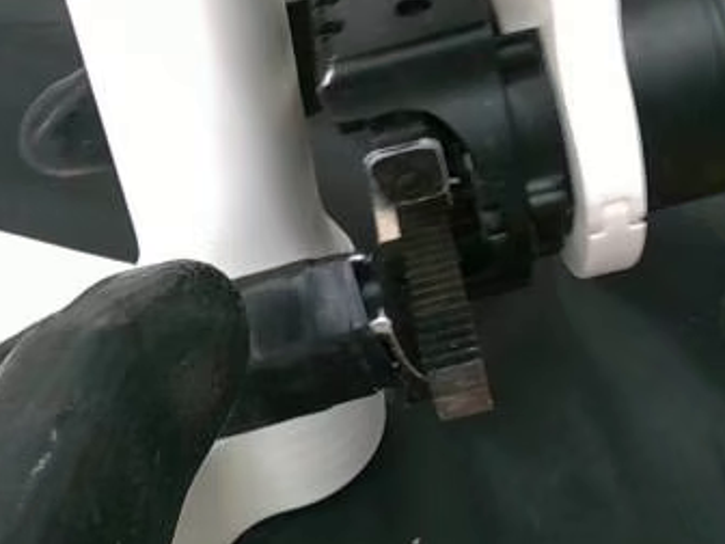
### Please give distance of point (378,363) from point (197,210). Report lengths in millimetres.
approximately 53 mm

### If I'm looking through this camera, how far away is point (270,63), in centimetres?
approximately 16.0 cm

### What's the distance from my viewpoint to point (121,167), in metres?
approximately 0.178 m

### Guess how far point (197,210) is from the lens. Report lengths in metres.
approximately 0.170 m

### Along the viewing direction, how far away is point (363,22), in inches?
approximately 5.6 in

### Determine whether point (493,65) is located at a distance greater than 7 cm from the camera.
yes

